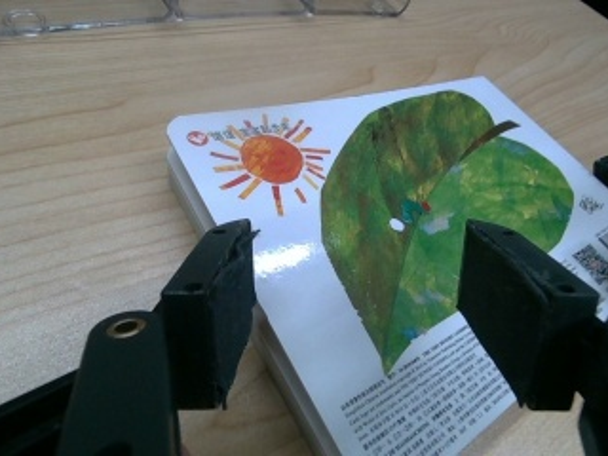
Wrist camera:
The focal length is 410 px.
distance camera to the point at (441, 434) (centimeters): 9.1
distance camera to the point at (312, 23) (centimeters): 24.5
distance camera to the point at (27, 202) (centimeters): 13.4
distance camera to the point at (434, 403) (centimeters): 9.4
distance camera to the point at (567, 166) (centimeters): 19.0
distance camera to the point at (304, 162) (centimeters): 14.9
